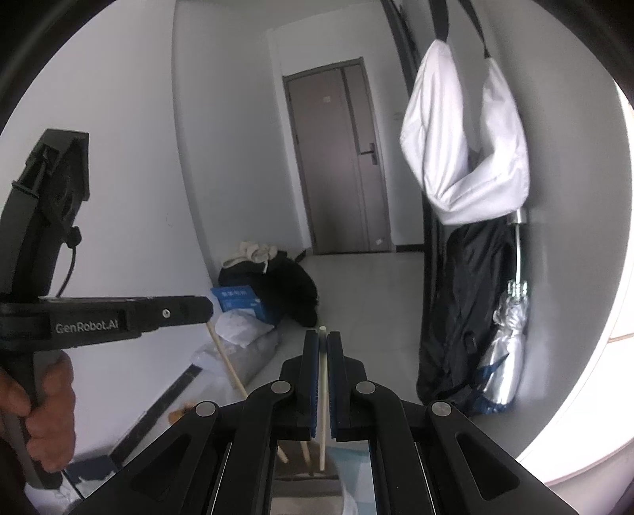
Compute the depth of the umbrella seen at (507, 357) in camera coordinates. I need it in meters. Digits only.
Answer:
0.27
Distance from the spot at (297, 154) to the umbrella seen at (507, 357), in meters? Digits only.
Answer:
2.46
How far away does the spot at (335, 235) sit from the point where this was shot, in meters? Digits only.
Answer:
2.55
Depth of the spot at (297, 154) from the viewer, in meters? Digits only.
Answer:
2.26
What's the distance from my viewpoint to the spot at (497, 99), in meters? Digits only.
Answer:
0.21
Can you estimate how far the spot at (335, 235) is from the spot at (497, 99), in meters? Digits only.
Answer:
2.35
